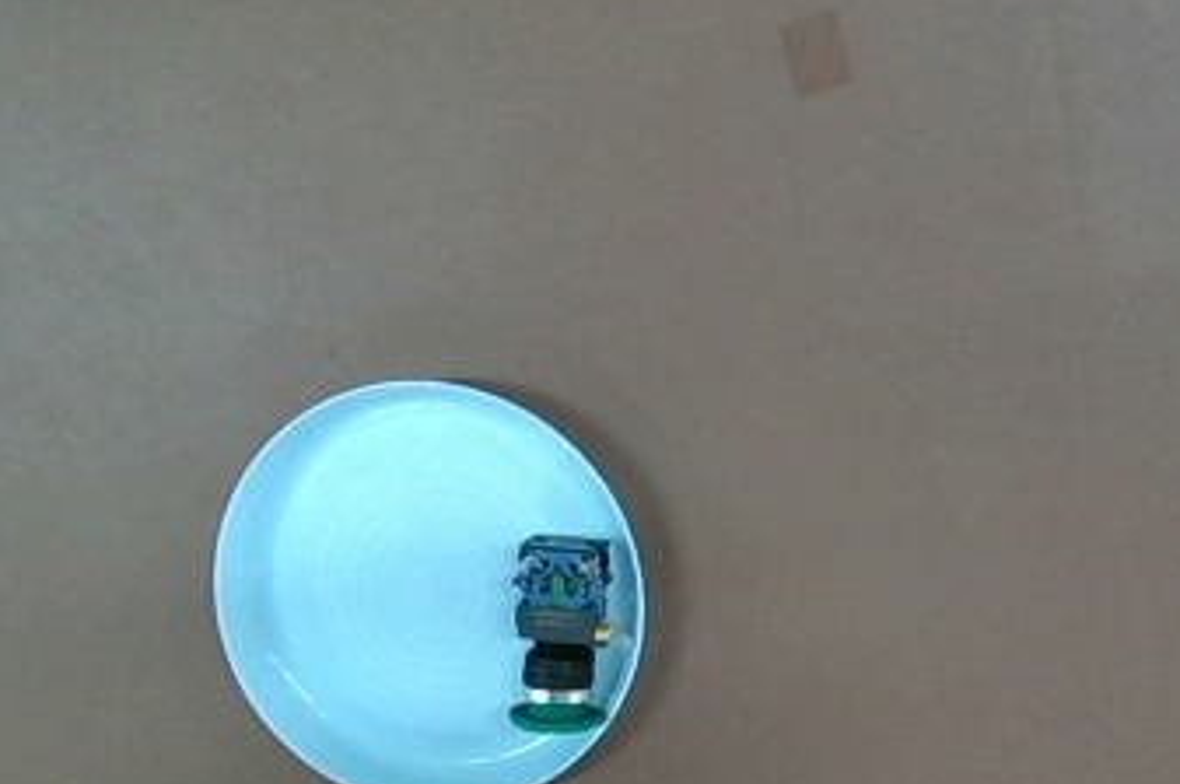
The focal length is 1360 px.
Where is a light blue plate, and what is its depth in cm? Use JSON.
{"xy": [376, 526], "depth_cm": 58.1}
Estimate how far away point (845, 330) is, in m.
0.555
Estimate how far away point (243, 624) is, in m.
0.582
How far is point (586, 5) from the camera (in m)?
0.542
